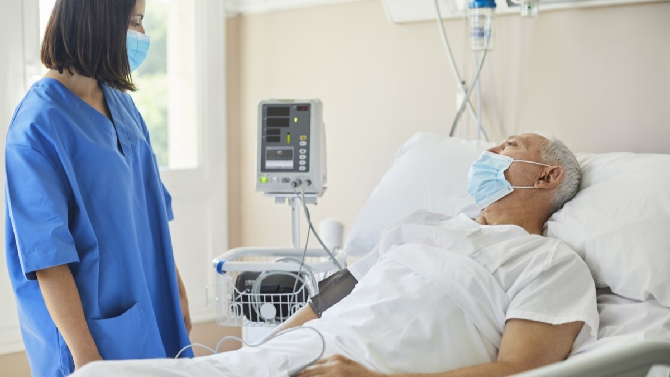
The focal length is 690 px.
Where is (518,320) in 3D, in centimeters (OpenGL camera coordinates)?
(36, -26, -134)

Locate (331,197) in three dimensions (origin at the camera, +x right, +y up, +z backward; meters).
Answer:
(-0.02, -0.04, -2.86)

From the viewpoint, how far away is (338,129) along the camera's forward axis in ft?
9.21

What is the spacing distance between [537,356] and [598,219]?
40cm

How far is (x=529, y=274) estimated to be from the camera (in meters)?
1.40

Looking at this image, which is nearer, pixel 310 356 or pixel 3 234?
pixel 310 356

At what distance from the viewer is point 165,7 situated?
3.26 metres

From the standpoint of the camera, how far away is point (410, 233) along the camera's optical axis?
166cm

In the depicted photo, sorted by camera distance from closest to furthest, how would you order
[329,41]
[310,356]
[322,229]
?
1. [310,356]
2. [322,229]
3. [329,41]

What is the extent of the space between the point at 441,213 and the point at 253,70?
4.96 feet

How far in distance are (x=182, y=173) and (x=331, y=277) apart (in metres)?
1.51

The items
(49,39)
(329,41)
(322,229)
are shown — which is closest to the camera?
(49,39)

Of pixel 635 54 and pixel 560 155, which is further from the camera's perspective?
pixel 635 54

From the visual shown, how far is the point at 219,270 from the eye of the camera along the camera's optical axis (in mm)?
1938

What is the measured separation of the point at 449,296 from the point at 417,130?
122 cm

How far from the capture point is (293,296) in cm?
201

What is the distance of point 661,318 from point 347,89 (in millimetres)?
1661

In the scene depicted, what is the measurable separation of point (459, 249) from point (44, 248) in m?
0.90

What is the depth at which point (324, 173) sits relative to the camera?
2203 mm

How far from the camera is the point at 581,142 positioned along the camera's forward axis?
2166mm

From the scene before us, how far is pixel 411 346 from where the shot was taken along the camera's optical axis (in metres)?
1.37

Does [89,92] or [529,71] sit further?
[529,71]

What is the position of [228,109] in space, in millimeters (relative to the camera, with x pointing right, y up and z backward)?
(-490, 361, -3166)
